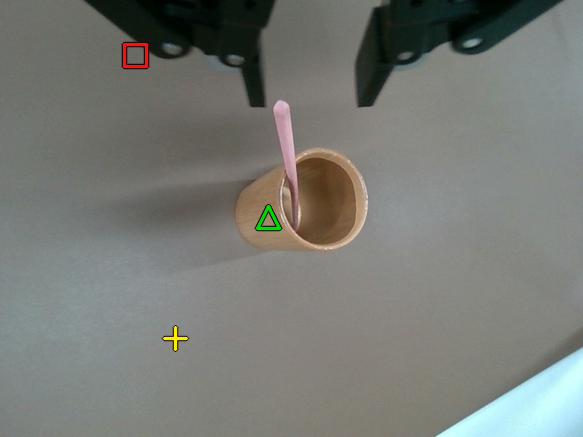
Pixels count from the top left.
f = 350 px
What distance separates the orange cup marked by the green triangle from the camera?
29.2cm
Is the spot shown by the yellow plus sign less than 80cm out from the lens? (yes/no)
Yes
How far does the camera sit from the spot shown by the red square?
35.7cm
